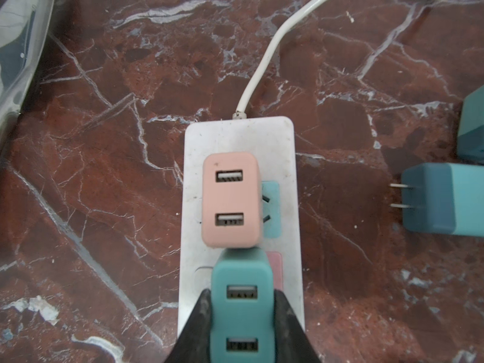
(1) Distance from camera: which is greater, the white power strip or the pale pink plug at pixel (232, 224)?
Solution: white power strip
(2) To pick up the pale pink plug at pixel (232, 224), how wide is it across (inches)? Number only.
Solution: 1.0
